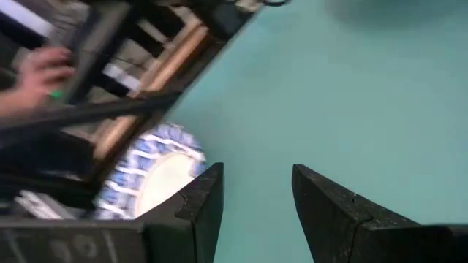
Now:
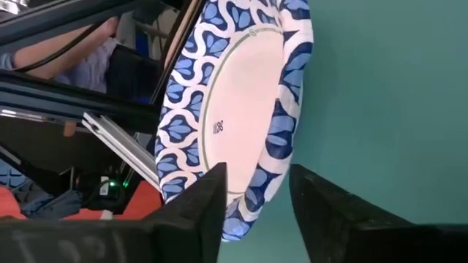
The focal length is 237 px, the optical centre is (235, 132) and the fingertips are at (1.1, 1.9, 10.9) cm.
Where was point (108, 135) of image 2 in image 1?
[47, 209]
